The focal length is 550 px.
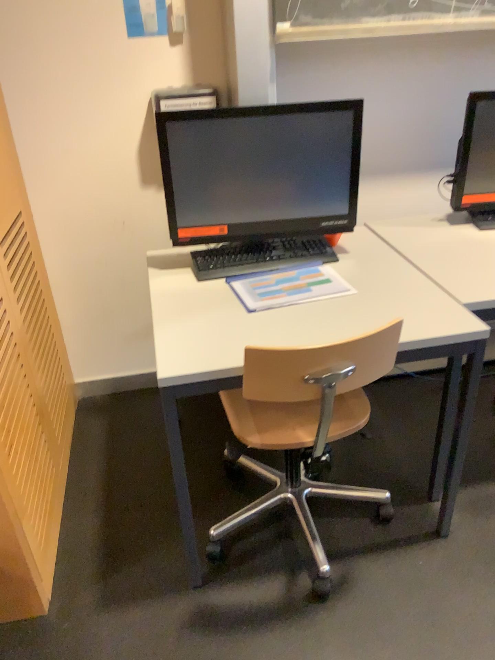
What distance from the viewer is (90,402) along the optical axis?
2.38m

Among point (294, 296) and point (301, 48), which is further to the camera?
point (301, 48)

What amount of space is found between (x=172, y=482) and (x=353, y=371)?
54 cm

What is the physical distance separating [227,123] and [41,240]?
36.4 inches

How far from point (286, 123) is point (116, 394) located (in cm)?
140

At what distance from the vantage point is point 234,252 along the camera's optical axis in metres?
1.74

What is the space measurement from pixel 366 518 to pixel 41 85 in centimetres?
177

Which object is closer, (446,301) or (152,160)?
(446,301)

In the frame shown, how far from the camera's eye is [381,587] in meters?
1.53

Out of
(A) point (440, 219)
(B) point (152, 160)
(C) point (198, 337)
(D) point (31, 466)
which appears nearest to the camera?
(C) point (198, 337)

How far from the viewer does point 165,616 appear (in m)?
1.48

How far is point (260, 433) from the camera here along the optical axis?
1.44 metres

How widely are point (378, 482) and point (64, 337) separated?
4.42 feet

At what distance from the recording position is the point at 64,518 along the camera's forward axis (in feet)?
5.89

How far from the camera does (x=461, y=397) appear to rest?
58.5 inches

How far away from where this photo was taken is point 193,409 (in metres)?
2.28

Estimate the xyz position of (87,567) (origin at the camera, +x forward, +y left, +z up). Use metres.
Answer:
(1.64, 0.47, -0.73)

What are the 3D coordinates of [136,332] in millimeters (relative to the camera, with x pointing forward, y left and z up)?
(2344, 469, -42)

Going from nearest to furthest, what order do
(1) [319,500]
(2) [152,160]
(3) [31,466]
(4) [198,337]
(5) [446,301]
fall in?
(4) [198,337] < (5) [446,301] < (3) [31,466] < (1) [319,500] < (2) [152,160]

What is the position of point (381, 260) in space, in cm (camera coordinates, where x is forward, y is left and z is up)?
(171, -42, 19)

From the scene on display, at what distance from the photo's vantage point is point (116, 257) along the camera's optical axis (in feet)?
7.09

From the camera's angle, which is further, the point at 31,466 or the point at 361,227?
the point at 361,227

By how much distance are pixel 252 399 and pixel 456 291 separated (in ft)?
2.16
